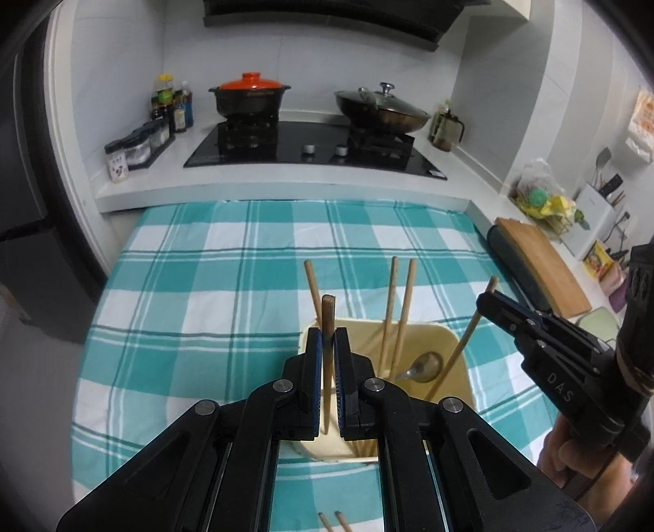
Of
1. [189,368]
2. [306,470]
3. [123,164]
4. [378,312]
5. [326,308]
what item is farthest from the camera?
[123,164]

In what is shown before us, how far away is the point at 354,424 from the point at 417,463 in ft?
0.082

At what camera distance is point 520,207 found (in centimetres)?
65.0

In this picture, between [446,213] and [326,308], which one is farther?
[446,213]

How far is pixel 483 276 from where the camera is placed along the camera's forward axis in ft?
1.567

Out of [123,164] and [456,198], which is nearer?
[123,164]

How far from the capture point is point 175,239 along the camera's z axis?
1.412 ft

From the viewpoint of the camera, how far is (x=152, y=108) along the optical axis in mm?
587

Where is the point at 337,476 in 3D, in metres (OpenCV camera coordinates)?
(0.014, 0.233, 0.217)

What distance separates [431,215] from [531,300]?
1.081ft

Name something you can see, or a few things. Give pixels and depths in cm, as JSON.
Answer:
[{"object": "dark chopstick", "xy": [327, 323], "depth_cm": 12.9}, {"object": "cream plastic bin", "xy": [445, 341], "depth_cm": 23.7}]

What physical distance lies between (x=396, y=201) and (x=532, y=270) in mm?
368

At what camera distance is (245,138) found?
629 millimetres

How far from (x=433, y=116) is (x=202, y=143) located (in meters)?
0.977

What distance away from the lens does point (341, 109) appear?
0.666 meters

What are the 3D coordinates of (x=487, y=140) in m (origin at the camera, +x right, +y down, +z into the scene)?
(0.616, -0.494, 0.717)

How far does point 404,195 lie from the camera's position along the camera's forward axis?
585mm

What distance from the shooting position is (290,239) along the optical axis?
1.542 feet
